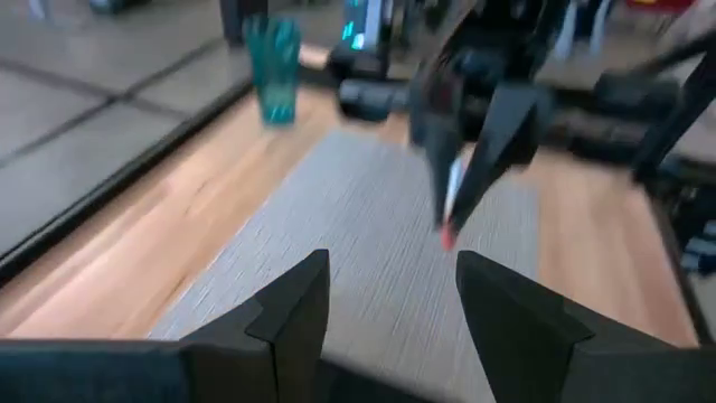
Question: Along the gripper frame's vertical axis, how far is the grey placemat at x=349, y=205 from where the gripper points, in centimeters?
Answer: The TCP, moving up or down in the end effector's frame to center on the grey placemat at x=349, y=205, needs to go 11.8 cm down.

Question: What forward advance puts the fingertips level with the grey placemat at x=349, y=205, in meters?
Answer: Close to 0.380 m.

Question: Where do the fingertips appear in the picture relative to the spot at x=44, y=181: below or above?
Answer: In the picture, the fingertips are below the spot at x=44, y=181.

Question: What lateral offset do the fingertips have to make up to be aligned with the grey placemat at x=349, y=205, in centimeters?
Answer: Roughly 2.7 cm left for the grey placemat at x=349, y=205.

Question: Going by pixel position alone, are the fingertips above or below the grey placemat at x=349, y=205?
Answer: In the image, the fingertips are below the grey placemat at x=349, y=205.

